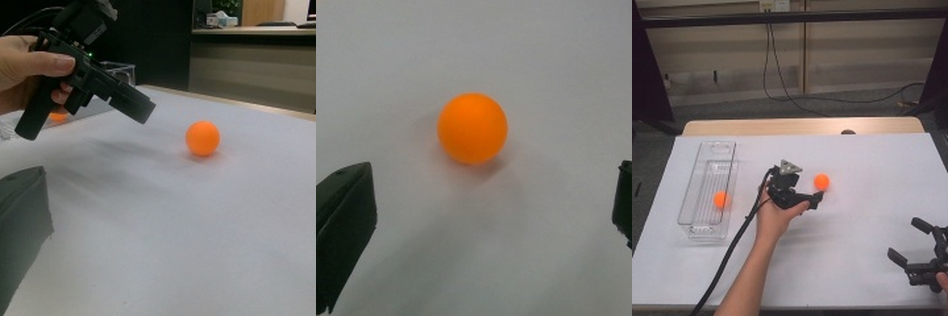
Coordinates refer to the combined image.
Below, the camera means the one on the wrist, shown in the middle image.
the ball at [473, 128] z-depth (meters) = 0.148
breadth of the ball at [473, 128] (meters) = 0.038
